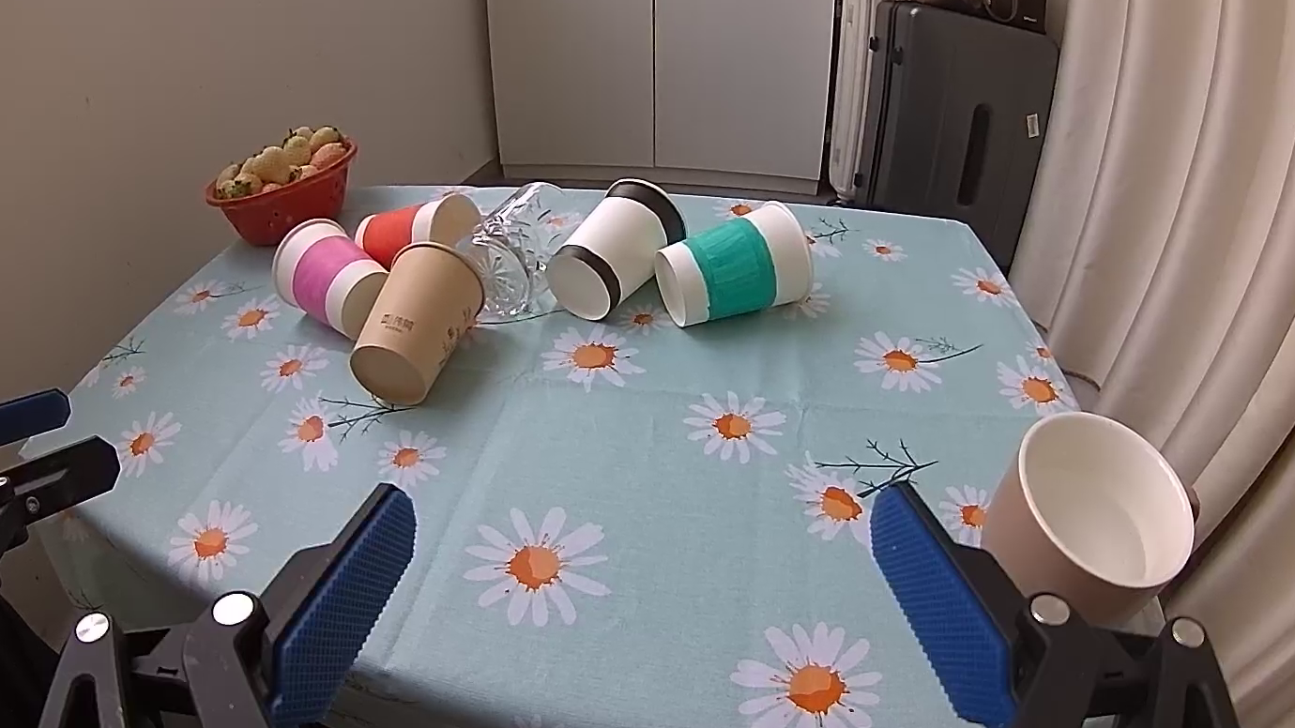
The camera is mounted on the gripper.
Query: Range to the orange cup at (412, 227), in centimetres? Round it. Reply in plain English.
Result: Seen from the camera, the orange cup at (412, 227) lies at a depth of 40 centimetres.
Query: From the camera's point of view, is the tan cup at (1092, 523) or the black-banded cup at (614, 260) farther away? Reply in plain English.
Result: Checking the black-banded cup at (614, 260) against the tan cup at (1092, 523), the farther from the camera turns out to be the black-banded cup.
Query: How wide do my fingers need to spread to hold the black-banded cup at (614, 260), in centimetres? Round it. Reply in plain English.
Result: The real-world width of the black-banded cup at (614, 260) is close to 6 centimetres.
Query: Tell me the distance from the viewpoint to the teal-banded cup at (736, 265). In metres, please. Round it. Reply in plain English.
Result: The camera is separated from the teal-banded cup at (736, 265) by 0.37 metres.
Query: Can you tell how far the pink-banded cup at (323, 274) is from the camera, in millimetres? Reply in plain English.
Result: The depth of the pink-banded cup at (323, 274) is 363 millimetres.
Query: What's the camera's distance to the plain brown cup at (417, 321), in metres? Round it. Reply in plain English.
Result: From the viewpoint of this photo, the plain brown cup at (417, 321) is 0.32 metres away.
